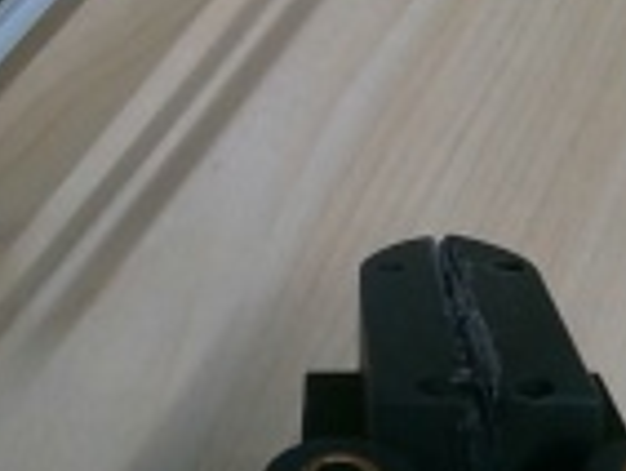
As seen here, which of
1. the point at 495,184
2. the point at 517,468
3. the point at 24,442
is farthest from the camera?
the point at 495,184

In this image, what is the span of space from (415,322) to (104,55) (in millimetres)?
86

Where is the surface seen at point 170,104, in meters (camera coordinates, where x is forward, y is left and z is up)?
(0.152, 0.022, 0.020)

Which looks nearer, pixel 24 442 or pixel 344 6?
pixel 24 442

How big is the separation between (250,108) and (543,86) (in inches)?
1.92

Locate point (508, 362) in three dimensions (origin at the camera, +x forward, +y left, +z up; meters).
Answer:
(0.082, -0.017, -0.011)

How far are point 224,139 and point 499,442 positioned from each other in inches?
3.32

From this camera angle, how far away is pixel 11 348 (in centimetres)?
13.2

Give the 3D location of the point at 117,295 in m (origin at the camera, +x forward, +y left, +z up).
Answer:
(0.137, 0.027, -0.008)

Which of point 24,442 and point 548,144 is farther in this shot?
point 548,144

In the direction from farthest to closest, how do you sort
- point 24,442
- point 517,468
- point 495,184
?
point 495,184 → point 24,442 → point 517,468

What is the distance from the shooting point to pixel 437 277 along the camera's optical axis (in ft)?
0.324

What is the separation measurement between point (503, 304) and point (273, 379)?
0.050m

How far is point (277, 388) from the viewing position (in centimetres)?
13.2

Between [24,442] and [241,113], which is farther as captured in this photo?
[241,113]

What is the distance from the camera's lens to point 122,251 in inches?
5.52

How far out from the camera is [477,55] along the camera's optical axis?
161mm

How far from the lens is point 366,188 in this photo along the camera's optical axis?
14.8 cm

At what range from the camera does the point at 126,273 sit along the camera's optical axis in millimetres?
139

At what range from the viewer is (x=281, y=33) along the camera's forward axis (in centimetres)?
16.0

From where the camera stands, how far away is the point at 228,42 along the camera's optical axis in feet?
0.520

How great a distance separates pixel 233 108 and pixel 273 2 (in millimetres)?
23
